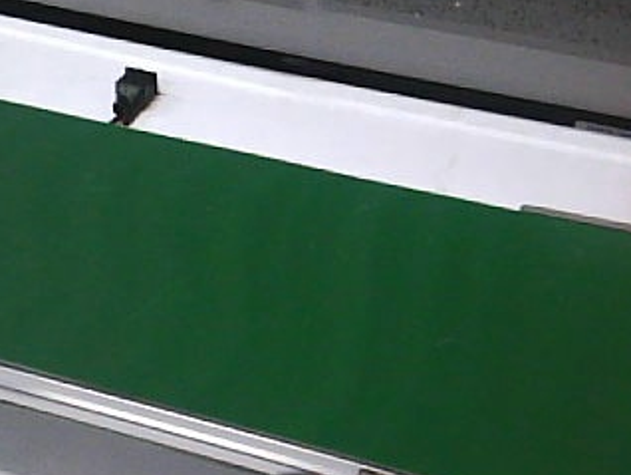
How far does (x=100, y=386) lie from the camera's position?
0.343 m

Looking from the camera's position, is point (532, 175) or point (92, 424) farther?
point (532, 175)

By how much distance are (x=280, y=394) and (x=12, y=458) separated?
133mm

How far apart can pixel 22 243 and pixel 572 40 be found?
324 mm

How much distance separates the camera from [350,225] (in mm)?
412

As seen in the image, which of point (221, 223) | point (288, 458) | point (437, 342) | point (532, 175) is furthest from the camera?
point (532, 175)

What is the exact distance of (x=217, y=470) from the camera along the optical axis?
1.322 feet

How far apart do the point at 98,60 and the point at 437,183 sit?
23.6 centimetres

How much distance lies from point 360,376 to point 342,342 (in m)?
0.017

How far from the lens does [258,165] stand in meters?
0.439

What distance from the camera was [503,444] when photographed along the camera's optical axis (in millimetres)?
333

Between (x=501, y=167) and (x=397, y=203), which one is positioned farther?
(x=501, y=167)

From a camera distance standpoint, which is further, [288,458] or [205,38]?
[205,38]

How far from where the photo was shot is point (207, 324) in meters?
0.367

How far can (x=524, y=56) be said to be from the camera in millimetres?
581

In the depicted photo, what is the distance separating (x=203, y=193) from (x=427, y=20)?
21.5cm

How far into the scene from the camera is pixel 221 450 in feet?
1.107

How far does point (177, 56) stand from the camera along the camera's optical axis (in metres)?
0.635

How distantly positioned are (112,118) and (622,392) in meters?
0.347

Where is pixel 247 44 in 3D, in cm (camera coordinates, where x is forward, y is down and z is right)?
(63.1, -12.3, -4.4)

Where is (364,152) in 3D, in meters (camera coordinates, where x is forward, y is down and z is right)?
(0.568, -0.049, 0.028)

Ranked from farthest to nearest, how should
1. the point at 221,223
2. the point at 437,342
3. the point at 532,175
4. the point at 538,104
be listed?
the point at 538,104, the point at 532,175, the point at 221,223, the point at 437,342

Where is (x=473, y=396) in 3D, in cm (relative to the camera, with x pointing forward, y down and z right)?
(34.8, 5.6, 5.6)
